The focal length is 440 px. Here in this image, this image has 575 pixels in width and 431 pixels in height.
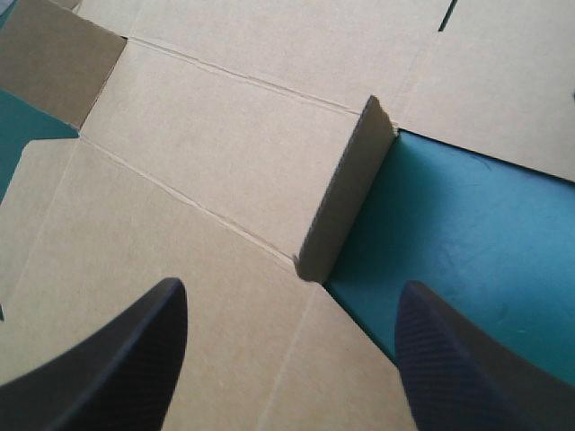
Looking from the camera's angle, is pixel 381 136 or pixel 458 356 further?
pixel 381 136

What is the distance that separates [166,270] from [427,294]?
0.844ft

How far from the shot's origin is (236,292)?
29.6cm

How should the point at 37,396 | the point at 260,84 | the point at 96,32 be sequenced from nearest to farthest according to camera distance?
the point at 37,396, the point at 260,84, the point at 96,32

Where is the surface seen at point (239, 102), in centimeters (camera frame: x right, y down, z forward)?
(-3.5, -6.9, 33.4)

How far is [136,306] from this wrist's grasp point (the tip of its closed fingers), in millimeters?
42

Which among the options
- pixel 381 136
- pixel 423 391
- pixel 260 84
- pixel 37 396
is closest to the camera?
pixel 37 396

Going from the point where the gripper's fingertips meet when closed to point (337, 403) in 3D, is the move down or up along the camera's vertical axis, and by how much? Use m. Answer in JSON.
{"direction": "down", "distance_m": 0.083}

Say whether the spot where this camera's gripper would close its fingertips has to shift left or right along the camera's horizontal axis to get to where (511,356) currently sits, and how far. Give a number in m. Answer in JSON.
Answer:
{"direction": "right", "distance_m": 0.041}

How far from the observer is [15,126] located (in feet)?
1.586

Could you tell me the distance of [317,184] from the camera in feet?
0.929

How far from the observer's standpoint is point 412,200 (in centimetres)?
25.0

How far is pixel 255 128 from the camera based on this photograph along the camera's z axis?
0.320m

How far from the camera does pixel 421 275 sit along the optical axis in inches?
9.36

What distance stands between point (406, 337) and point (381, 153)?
0.499 ft

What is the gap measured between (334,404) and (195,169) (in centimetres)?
19.1

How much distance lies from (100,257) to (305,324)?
201 mm

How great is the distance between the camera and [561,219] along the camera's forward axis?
0.212m

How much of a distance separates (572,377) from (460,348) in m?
0.153

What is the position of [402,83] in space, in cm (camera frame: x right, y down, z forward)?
(7.0, -6.7, 26.9)

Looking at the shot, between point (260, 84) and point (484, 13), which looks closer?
point (484, 13)

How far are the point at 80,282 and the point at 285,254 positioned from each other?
0.661 feet

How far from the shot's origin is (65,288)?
1.272 feet

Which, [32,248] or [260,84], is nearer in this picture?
[260,84]

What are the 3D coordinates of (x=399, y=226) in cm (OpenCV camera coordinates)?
(6.3, 1.8, 25.0)

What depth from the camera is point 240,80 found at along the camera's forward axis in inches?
13.36

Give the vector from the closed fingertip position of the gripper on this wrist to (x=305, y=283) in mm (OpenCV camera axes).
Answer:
(10, 22, 149)
